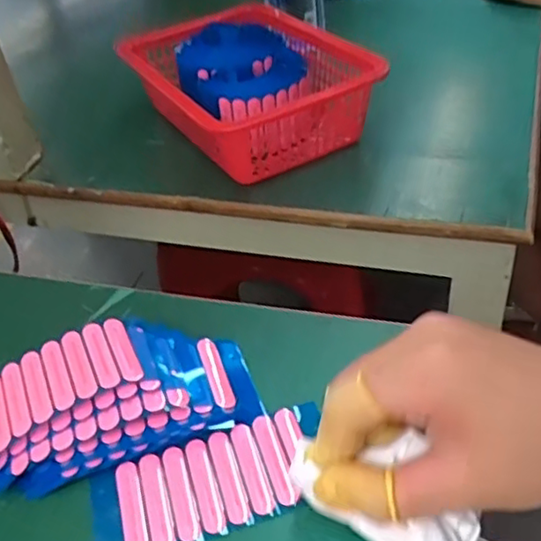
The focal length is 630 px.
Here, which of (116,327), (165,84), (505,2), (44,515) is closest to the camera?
(44,515)

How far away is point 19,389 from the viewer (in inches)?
12.91

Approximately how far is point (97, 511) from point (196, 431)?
59 millimetres

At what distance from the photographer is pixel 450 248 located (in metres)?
0.442

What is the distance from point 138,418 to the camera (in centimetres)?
31.3

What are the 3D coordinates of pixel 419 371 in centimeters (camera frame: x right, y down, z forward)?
(5.4, 3.7, 22.8)

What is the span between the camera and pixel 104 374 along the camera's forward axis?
32.2 cm

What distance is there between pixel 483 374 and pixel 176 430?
0.159 metres

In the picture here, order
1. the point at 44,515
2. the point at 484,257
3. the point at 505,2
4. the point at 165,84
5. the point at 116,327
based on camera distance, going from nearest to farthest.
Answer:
1. the point at 44,515
2. the point at 116,327
3. the point at 484,257
4. the point at 165,84
5. the point at 505,2

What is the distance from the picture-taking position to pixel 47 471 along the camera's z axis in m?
0.309

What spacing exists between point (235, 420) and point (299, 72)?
1.007 feet

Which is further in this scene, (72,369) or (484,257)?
(484,257)

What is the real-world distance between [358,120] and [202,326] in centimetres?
22.7

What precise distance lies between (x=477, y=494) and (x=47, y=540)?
7.68 inches

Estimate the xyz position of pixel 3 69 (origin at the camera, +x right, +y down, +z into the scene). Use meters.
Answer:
(-0.210, -0.159, 0.509)

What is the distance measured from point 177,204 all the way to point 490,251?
234 millimetres

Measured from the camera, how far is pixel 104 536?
290mm

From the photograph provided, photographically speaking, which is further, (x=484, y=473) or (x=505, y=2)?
(x=505, y=2)

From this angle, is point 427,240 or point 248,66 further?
point 248,66

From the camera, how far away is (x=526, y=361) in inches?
9.31

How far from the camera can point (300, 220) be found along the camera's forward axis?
468mm

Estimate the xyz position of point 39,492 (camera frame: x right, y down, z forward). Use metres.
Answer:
(-0.113, 0.108, 0.308)

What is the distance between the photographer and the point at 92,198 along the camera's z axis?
20.62 inches
